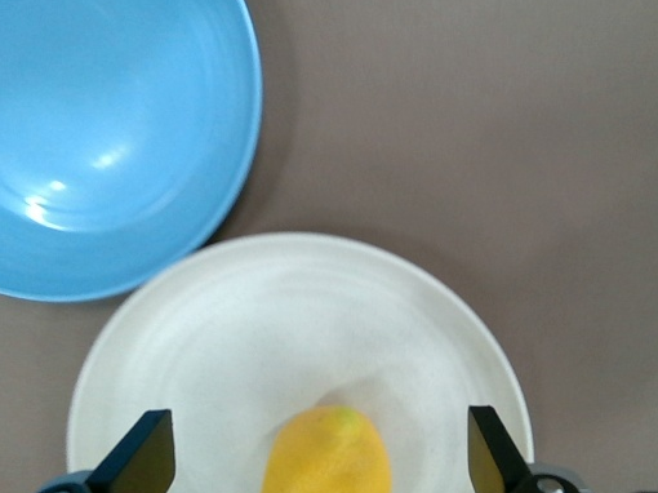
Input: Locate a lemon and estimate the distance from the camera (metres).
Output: (327, 483), 0.204 metres
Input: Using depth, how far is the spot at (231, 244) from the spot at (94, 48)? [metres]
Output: about 0.116 metres
